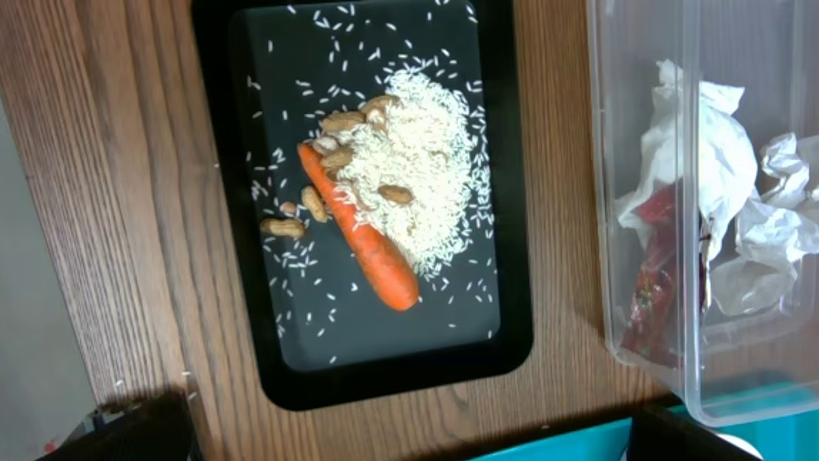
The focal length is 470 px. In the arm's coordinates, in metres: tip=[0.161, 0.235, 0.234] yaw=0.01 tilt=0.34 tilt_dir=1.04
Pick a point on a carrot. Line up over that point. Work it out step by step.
Carrot: at (388, 273)
Where the gripper would land: (349, 251)
Gap right in the picture ≈ 0.026 m
Gap up in the picture ≈ -0.012 m
Picture right, in the arm's axes = (cos(yaw), sin(yaw)) = (cos(0.01), sin(0.01)) = (1.000, 0.010)
Picture up, in the arm's axes = (-sin(yaw), cos(yaw)) = (-0.010, 1.000)
Move = gap right · picture right + gap up · picture up = 0.026 · (1.000, 0.010) + (-0.012) · (-0.010, 1.000) = (0.026, -0.012) m
New position = tip + move = (0.161, 0.235) + (0.026, -0.012) = (0.187, 0.223) m
Length of the move = √(0.026² + (-0.012)²) = 0.029 m
Lined up to begin with (within 0.02 m)? 0.029 ≥ 0.02, so no
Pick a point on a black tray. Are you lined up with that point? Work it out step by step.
Black tray: at (385, 351)
Where the gripper would land: (349, 251)
Gap right in the picture ≈ 0.027 m
Gap up in the picture ≈ -0.076 m
Picture right, in the arm's axes = (cos(yaw), sin(yaw)) = (cos(0.01), sin(0.01)) = (1.000, 0.010)
Picture up, in the arm's axes = (-sin(yaw), cos(yaw)) = (-0.010, 1.000)
Move = gap right · picture right + gap up · picture up = 0.027 · (1.000, 0.010) + (-0.076) · (-0.010, 1.000) = (0.028, -0.076) m
New position = tip + move = (0.161, 0.235) + (0.028, -0.076) = (0.189, 0.159) m
Length of the move = √(0.028² + (-0.076)²) = 0.081 m
Lined up (within 0.02 m)? 0.081 ≥ 0.02, so no
